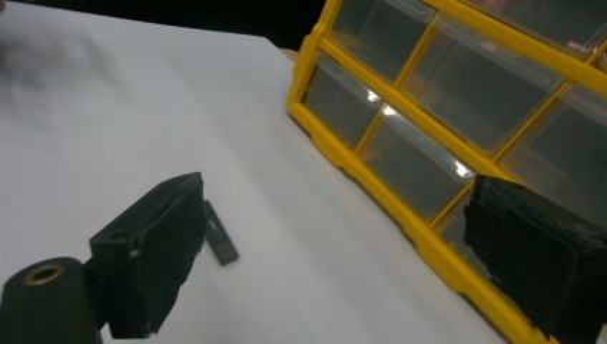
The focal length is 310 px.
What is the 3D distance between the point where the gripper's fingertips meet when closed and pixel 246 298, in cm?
15.5

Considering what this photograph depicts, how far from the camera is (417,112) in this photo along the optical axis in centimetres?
31.4

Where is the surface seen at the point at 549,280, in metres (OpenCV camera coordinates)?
(0.053, 0.023, 0.066)

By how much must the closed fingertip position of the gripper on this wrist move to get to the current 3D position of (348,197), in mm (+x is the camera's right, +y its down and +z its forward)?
(44, 23, 252)

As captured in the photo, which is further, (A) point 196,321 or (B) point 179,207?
(A) point 196,321

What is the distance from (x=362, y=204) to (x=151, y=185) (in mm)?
225

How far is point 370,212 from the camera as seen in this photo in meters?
0.357

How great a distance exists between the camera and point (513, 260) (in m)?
0.076

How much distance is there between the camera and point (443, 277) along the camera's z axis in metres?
0.315

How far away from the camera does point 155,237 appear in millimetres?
63

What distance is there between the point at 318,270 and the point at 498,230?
0.209 m

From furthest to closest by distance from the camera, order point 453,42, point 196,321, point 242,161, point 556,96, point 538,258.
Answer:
1. point 242,161
2. point 453,42
3. point 556,96
4. point 196,321
5. point 538,258

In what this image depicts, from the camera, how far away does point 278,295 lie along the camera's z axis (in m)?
0.241

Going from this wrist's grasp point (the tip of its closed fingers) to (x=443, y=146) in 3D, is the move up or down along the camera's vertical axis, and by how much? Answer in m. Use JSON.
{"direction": "up", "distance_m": 0.030}

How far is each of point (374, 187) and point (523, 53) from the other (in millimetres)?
188

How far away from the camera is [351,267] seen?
0.288 meters

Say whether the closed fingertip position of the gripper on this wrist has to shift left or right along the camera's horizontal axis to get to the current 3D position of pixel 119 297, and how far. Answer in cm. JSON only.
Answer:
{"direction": "left", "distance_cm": 4.4}

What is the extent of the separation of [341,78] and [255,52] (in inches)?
11.14

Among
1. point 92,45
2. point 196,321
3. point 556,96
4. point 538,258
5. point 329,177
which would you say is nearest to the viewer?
point 538,258

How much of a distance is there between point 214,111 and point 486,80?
302 millimetres

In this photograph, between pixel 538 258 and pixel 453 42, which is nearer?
pixel 538 258

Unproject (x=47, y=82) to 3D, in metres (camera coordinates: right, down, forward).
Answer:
(-0.270, -0.094, 0.327)

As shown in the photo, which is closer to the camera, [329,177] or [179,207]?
[179,207]

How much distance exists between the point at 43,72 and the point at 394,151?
394mm

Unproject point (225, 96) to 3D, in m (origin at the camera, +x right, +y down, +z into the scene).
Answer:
(-0.108, -0.104, 0.433)

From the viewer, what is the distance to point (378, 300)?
10.67 inches

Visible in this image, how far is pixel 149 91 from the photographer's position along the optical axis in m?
0.380
